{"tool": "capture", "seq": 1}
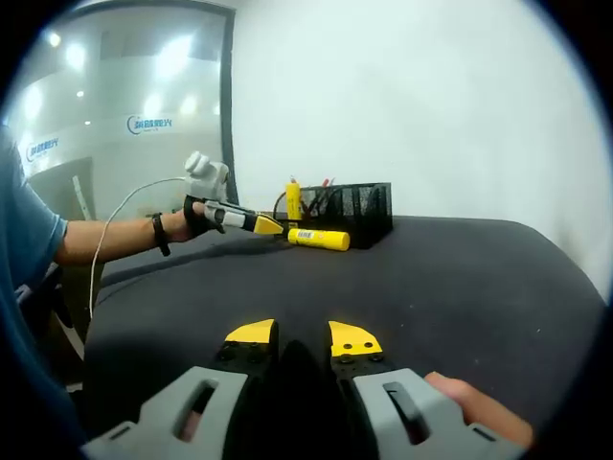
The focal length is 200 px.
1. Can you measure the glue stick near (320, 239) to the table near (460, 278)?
0.215 meters
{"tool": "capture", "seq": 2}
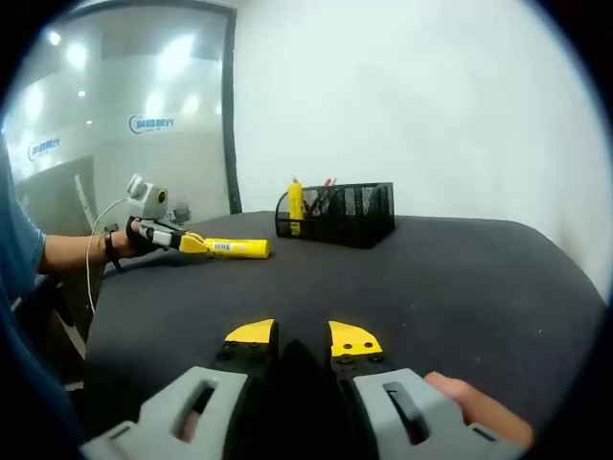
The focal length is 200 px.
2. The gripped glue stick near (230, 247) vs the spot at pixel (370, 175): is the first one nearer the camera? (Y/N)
Y
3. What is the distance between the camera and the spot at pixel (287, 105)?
0.712 meters
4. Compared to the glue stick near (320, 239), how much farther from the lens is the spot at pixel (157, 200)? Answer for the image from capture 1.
0.444 meters
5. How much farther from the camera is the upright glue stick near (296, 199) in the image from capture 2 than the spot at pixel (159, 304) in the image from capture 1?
0.236 meters
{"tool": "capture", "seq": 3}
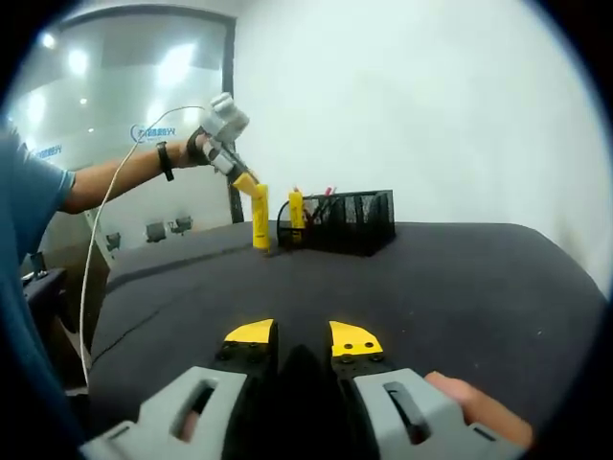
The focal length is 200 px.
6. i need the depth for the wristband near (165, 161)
0.291 meters
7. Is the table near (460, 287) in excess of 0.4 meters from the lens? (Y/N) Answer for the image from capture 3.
N
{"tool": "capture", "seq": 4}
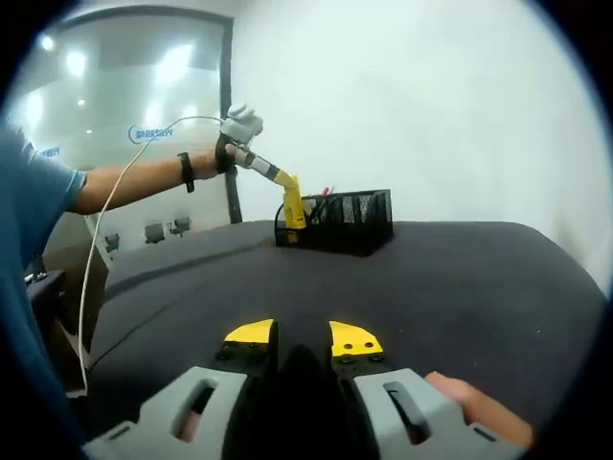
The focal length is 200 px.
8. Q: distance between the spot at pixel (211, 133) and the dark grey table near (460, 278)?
1.194 meters
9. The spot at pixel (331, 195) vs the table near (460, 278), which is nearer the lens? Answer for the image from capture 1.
the table near (460, 278)
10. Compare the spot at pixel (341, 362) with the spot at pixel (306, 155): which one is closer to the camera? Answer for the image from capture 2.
the spot at pixel (341, 362)
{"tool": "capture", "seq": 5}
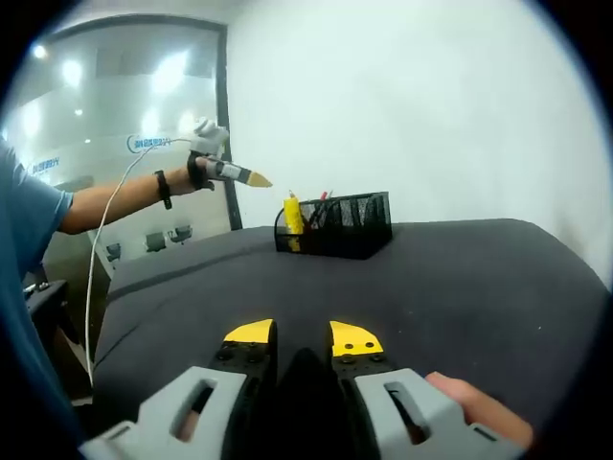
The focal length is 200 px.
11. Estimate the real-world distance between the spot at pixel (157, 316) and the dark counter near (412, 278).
0.323 meters
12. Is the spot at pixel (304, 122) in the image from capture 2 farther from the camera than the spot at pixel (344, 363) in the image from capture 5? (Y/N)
Y
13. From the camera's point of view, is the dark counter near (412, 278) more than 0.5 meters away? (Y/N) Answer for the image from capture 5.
N
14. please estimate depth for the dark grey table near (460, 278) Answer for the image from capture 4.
0.179 meters
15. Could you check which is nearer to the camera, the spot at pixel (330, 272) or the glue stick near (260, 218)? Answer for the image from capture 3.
the spot at pixel (330, 272)
